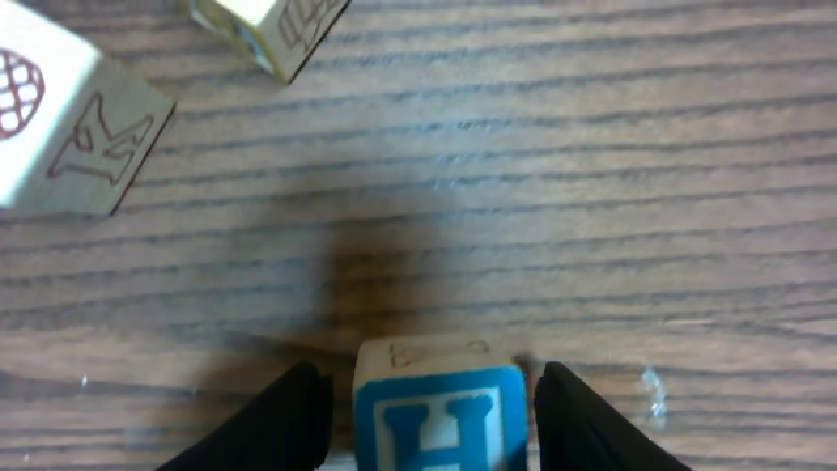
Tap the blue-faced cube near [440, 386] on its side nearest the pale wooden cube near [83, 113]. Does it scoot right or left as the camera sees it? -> right
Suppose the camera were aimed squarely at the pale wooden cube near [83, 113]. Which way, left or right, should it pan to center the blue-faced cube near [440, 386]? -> right
